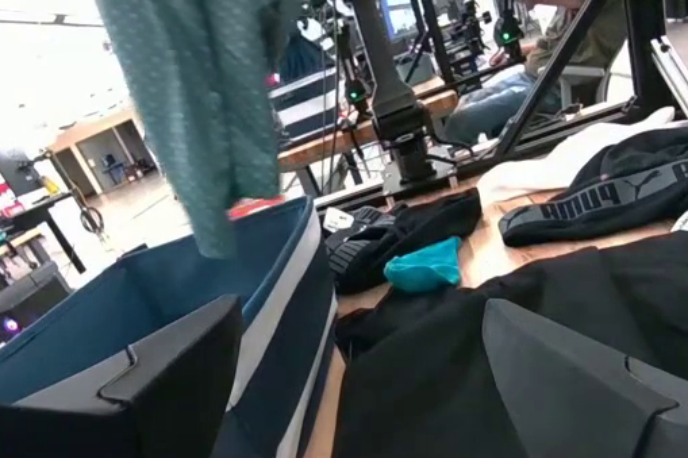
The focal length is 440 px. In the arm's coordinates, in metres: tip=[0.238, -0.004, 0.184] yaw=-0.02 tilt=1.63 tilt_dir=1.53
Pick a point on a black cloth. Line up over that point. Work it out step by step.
Black cloth: at (657, 296)
Spot straight below the gripper: below the image
Gap right in the image ≈ 0.140 m
Gap up in the image ≈ 0.117 m
Image right, in the arm's axes = (cos(yaw), sin(yaw)) = (cos(-0.02), sin(-0.02)) = (1.000, -0.020)
Image up, in the arm's axes = (-sin(yaw), cos(yaw)) = (0.020, 1.000)
Move = gap right × image right + gap up × image up = 0.140 × (1.000, -0.020) + 0.117 × (0.020, 1.000) = (0.142, 0.114) m
Target = tip + move = (0.238, -0.004) + (0.142, 0.114) = (0.380, 0.110) m
Distance to move = √(0.142² + 0.114²) = 0.182 m
Lined up to begin with (within 0.02 m)? 0.182 ≥ 0.02, so no
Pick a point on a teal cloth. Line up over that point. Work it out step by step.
Teal cloth: at (419, 270)
Spot straight below the gripper: below the image
Gap right in the image ≈ 0.036 m
Gap up in the image ≈ 0.296 m
Image right, in the arm's axes = (cos(yaw), sin(yaw)) = (cos(-0.02), sin(-0.02)) = (1.000, -0.020)
Image up, in the arm's axes = (-sin(yaw), cos(yaw)) = (0.020, 1.000)
Move = gap right × image right + gap up × image up = 0.036 × (1.000, -0.020) + 0.296 × (0.020, 1.000) = (0.042, 0.295) m
Target = tip + move = (0.238, -0.004) + (0.042, 0.295) = (0.280, 0.291) m
Distance to move = √(0.042² + 0.295²) = 0.298 m
Lined up to begin with (within 0.02 m)? 0.298 ≥ 0.02, so no
